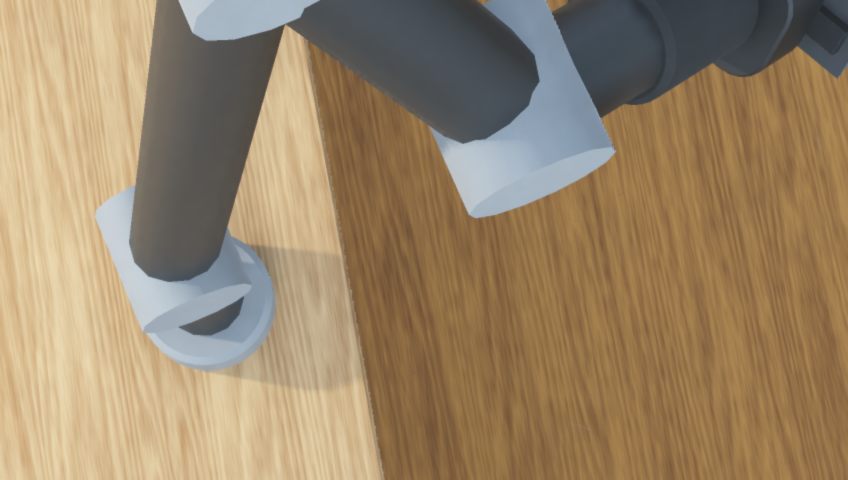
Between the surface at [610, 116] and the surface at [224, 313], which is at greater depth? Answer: surface at [610, 116]
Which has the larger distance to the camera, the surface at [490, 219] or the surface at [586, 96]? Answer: surface at [490, 219]
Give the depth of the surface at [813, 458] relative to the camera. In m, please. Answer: 1.95
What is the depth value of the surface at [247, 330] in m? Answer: 1.24
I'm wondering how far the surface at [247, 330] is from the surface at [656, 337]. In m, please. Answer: 0.80
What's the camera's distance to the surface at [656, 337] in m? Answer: 1.97
